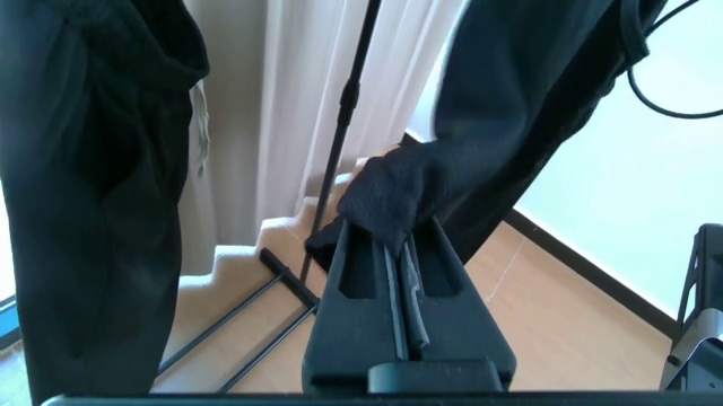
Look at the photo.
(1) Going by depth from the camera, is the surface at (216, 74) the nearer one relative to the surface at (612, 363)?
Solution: yes
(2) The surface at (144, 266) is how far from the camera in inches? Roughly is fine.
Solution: It's about 13 inches away.
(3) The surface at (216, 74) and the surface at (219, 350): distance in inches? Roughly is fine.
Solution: About 32 inches.
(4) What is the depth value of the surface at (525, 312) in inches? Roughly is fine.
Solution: Somewhere near 58 inches.
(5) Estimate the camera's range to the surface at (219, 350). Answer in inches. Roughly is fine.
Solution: Close to 44 inches.
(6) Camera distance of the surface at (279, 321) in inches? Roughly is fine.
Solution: 48 inches, roughly.
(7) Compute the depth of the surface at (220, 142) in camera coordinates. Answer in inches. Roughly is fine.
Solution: Depth: 36 inches.
